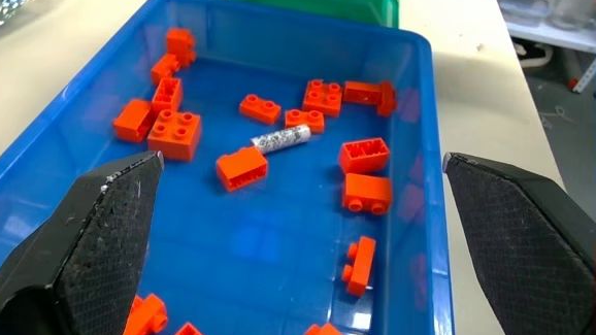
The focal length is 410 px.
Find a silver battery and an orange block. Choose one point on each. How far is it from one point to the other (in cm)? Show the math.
Silver battery: at (285, 138), depth ≈ 30.0 cm
Orange block: at (175, 133), depth ≈ 28.4 cm
Offset across the image ≈ 7.6 cm
Depth offset = 30.0 − 28.4 = 1.6 cm
Distance = √(offset across the image² + depth offset²) = √(7.6² + 1.6²) = 7.8 cm
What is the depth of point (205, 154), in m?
0.300
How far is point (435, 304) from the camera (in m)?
0.176
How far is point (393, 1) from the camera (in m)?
0.444
